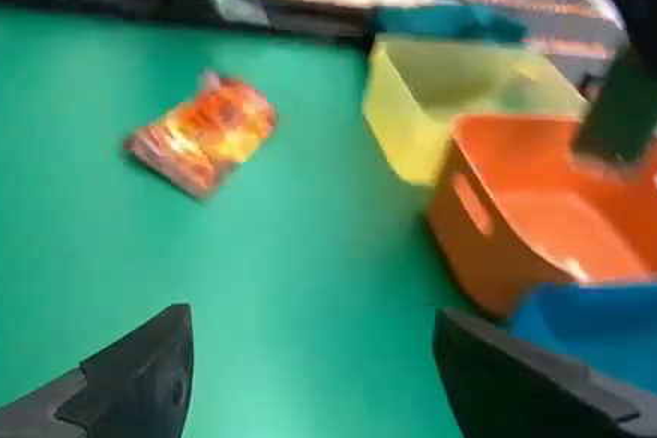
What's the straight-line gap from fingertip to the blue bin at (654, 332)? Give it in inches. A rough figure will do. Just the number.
14
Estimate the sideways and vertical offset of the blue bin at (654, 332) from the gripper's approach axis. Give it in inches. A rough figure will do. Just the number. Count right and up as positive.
[11, -5]
